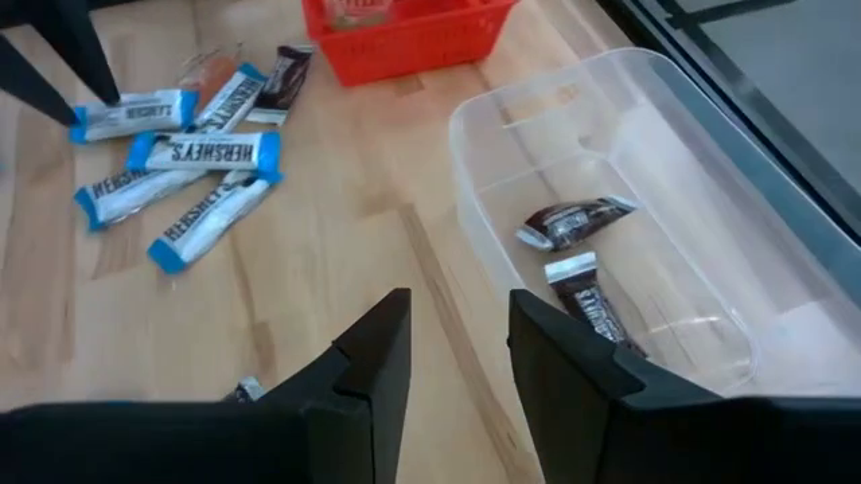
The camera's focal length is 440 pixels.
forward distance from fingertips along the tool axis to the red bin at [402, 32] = 24 cm
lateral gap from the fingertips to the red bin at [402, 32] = left 3 cm
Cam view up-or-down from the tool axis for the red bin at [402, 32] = up
